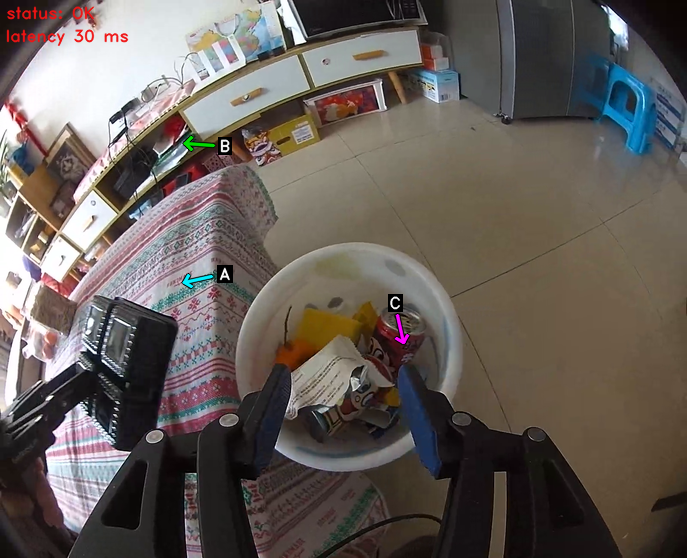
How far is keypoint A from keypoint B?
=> About 87.7 cm, straight-line.
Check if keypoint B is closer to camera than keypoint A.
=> Nope
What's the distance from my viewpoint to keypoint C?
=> Its depth is about 23.7 cm.
